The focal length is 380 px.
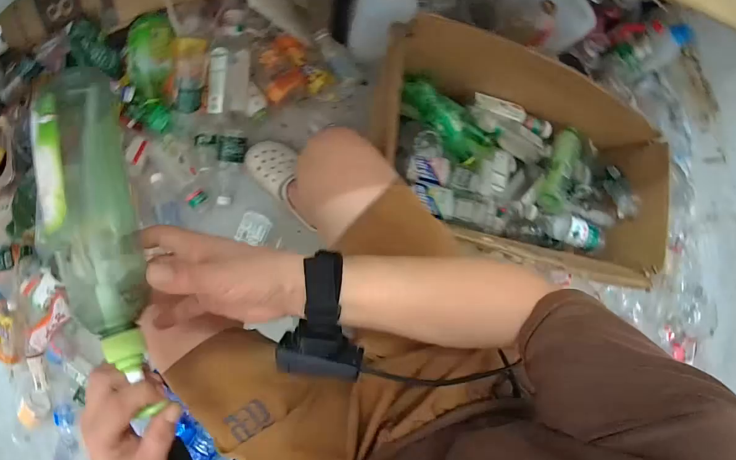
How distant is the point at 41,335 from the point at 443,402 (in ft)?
3.027

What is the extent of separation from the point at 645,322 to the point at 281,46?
4.300ft

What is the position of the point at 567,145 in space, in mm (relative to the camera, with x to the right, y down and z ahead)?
(470, -206, 790)

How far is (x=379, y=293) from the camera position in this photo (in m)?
0.289

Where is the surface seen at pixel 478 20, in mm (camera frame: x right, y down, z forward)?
(257, -476, 740)

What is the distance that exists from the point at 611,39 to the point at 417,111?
760 millimetres

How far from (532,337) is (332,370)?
6.24 inches

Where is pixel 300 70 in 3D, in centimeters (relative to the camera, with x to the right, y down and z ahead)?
(-13.9, -35.2, 76.7)

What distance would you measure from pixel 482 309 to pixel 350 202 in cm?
17.3

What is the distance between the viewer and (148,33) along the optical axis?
596 mm

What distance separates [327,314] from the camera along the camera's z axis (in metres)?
0.281

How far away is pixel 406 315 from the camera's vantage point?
0.946 ft

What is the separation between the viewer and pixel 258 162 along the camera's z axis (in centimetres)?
76.6

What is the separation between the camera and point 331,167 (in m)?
0.392

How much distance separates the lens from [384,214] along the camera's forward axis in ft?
1.289

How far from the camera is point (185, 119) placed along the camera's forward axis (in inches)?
27.25

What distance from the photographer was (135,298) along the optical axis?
23.6 cm
